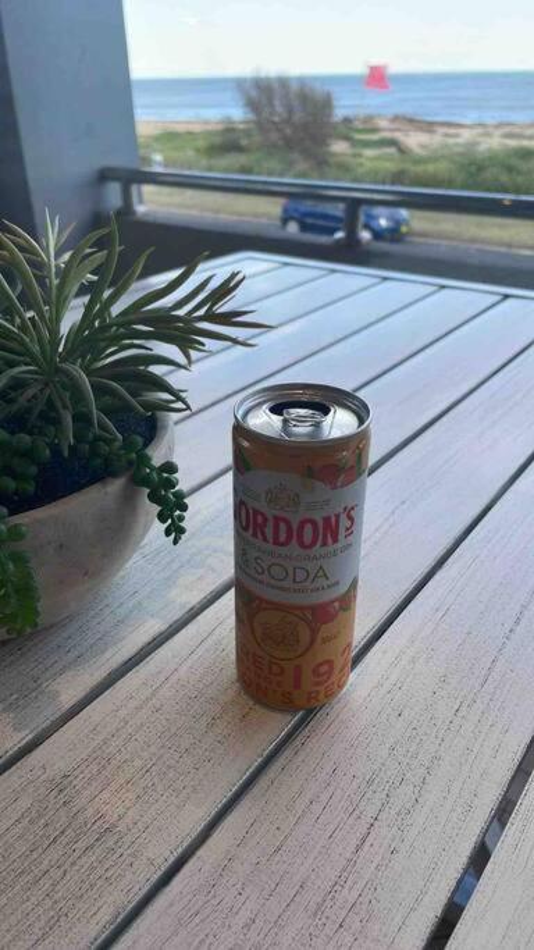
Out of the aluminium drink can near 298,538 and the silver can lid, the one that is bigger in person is the aluminium drink can.
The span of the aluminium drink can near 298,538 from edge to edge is 5.0 cm.
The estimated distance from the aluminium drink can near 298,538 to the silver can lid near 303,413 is 5.2 cm.
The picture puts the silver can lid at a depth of 39.8 cm.
